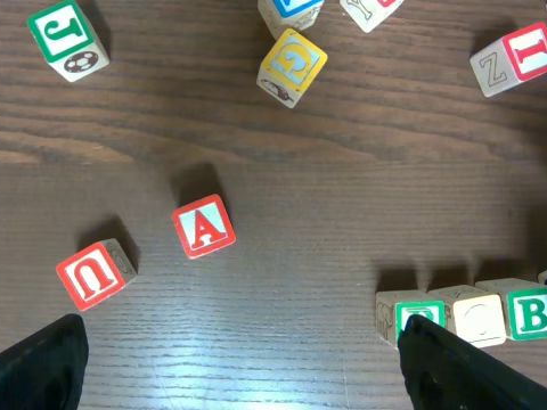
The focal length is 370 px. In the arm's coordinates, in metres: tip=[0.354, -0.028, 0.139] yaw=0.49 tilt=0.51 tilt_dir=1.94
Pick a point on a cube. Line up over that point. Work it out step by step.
Cube: pixel (520, 56)
Where the gripper would land: (224, 268)
Offset right in the picture ≈ 0.177 m
Offset up in the picture ≈ 0.132 m
Picture right, in the arm's axes = (cos(yaw), sin(yaw)) = (cos(0.49), sin(0.49)) = (0.882, 0.471)
Picture up, in the arm's axes = (-sin(yaw), cos(yaw)) = (-0.471, 0.882)
Move = offset right · picture right + offset up · picture up = 0.177 · (0.882, 0.471) + 0.132 · (-0.471, 0.882) = (0.094, 0.200) m
Target = tip + move = (0.354, -0.028) + (0.094, 0.200) = (0.448, 0.172) m
Length of the move = √(0.094² + 0.200²) = 0.221 m
Lined up to begin with (within 0.02 m)? 0.221 ≥ 0.02, so no
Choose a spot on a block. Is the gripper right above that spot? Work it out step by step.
Block: pixel (62, 30)
Where the gripper would land: (224, 268)
Offset right in the picture ≈ -0.096 m
Offset up in the picture ≈ 0.139 m
Picture right, in the arm's axes = (cos(yaw), sin(yaw)) = (cos(0.49), sin(0.49)) = (0.882, 0.471)
Picture up, in the arm's axes = (-sin(yaw), cos(yaw)) = (-0.471, 0.882)
Move = offset right · picture right + offset up · picture up = -0.096 · (0.882, 0.471) + 0.139 · (-0.471, 0.882) = (-0.150, 0.077) m
Target = tip + move = (0.354, -0.028) + (-0.150, 0.077) = (0.204, 0.049) m
Length of the move = √((-0.150)² + 0.077²) = 0.169 m
Lined up (within 0.02 m)? 0.169 ≥ 0.02, so no
